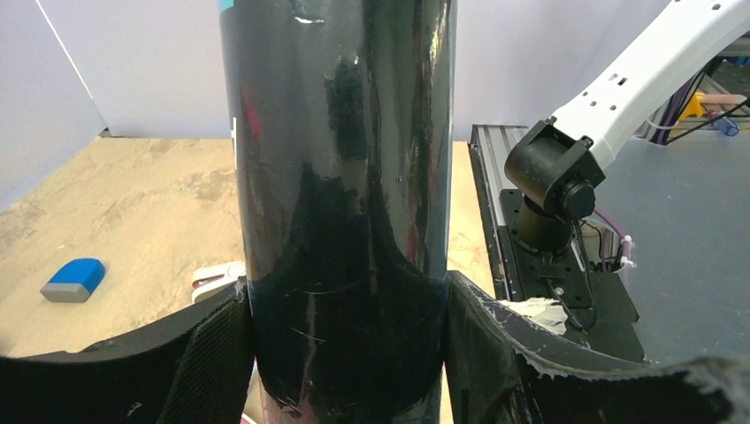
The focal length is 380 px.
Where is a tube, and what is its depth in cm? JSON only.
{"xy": [340, 65], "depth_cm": 8.1}
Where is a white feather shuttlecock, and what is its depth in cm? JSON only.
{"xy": [542, 309], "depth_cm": 34.0}
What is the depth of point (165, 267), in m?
0.466
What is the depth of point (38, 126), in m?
0.624
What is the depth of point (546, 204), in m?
0.373
